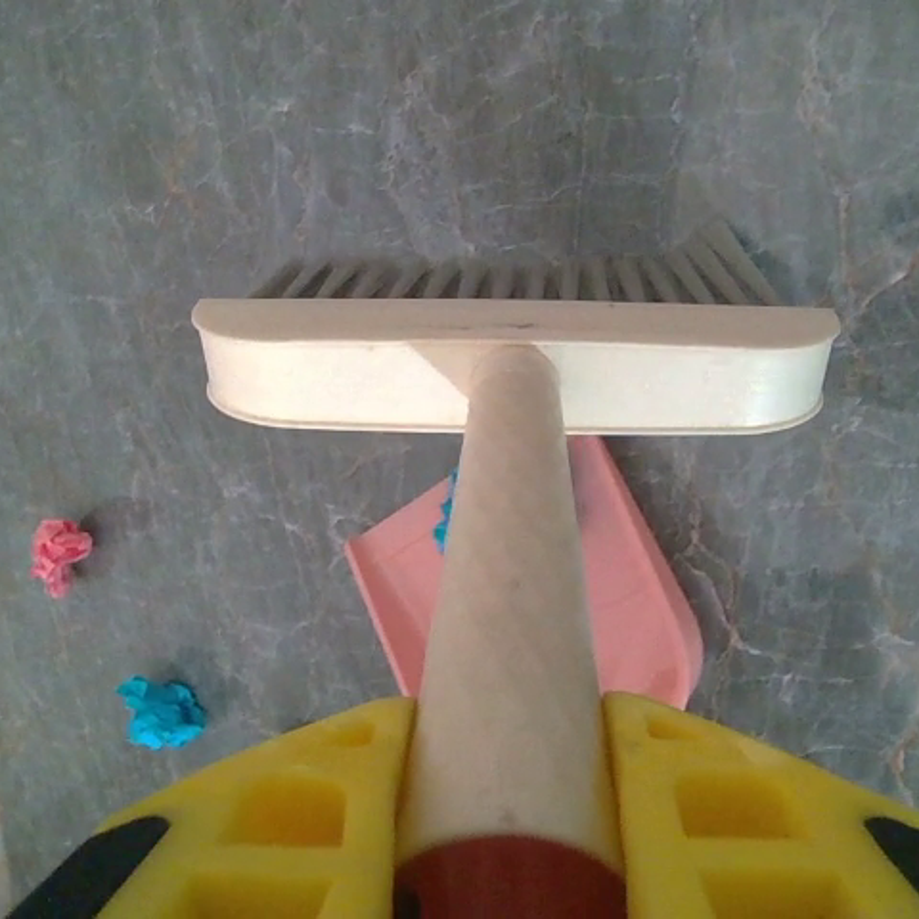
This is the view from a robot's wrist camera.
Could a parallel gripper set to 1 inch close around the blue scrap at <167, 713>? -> no
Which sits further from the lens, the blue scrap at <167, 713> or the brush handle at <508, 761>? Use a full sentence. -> Comparing the brush handle at <508, 761> with the blue scrap at <167, 713>, the object at greater depth is the blue scrap.
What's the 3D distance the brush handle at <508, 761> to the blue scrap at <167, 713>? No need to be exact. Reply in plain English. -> Straight-line distance, the brush handle at <508, 761> to the blue scrap at <167, 713>: 17 inches.
